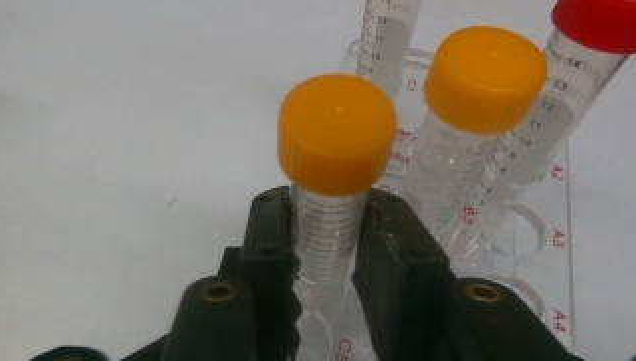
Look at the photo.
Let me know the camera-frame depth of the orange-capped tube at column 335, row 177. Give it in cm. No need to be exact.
Looks like 6 centimeters.
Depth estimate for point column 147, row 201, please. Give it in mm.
Maybe 204 millimeters.
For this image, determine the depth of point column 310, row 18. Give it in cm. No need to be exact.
Estimated at 30 centimeters.
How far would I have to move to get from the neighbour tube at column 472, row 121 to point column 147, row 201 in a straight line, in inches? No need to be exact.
Around 6 inches, point to point.
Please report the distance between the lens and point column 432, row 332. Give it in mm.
Estimated at 79 millimeters.
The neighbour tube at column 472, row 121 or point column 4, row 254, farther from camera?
Point column 4, row 254 is further away.
